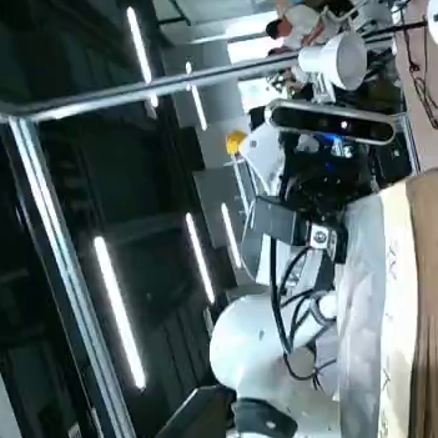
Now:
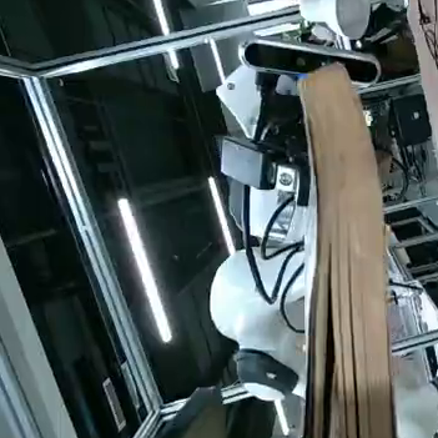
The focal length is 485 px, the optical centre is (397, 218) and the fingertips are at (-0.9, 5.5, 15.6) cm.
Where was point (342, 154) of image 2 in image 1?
out of view
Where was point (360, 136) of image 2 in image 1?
out of view
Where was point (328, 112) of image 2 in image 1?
[426, 207]
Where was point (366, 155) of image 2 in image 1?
out of view
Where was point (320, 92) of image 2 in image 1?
[421, 191]
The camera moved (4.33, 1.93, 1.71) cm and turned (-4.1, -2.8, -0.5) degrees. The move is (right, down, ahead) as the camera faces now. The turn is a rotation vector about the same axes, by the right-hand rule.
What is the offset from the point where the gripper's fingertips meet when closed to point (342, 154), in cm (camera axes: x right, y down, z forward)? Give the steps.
In image 1: out of view, so can't triangulate
Depth by eye ≈ 15.1 cm
Right of the camera = (x - centre x) * depth / focal length = (342 - 397) * 15.1 / 485 = -1.7 cm
Down from the camera = (y - centre y) * depth / focal length = (154 - 218) * 15.1 / 485 = -2.0 cm
From the fingertips = (right, down, depth) - fingertips = (-1.7, -2.0, 15.1) - (-0.9, 5.5, 15.6) = (-0.8, -7.5, -0.5) cm
Between the fingers? no
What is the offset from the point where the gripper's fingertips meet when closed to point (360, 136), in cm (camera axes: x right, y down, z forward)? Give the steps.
In image 1: out of view, so can't triangulate
Depth by eye ≈ 15.3 cm
Right of the camera = (x - centre x) * depth / focal length = (360 - 397) * 15.3 / 485 = -1.2 cm
Down from the camera = (y - centre y) * depth / focal length = (136 - 218) * 15.3 / 485 = -2.6 cm
From the fingertips = (right, down, depth) - fingertips = (-1.2, -2.6, 15.3) - (-0.9, 5.5, 15.6) = (-0.3, -8.1, -0.3) cm
Between the fingers? no
